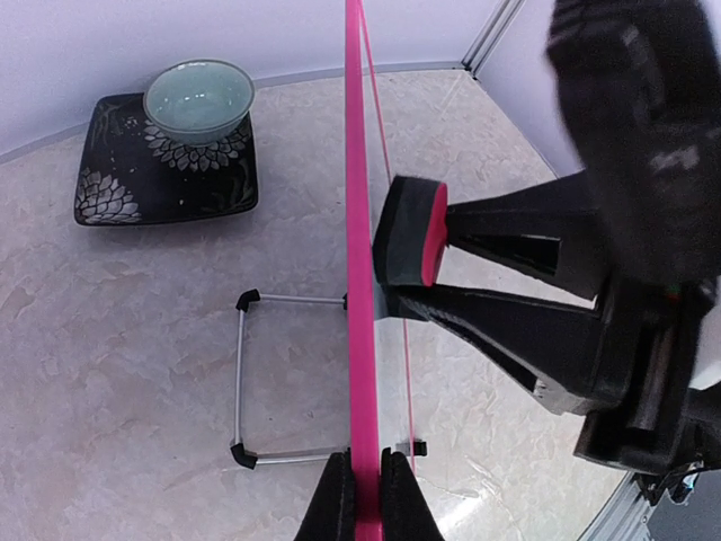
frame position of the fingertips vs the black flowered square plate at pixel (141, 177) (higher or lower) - lower
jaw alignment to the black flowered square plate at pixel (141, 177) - left 0.233 metres, up 0.013 metres
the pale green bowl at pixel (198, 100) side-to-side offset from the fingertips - left 0.184 metres
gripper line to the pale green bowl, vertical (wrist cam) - up 0.086 metres
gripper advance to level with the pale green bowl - 0.382 metres
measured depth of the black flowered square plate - 0.371 metres
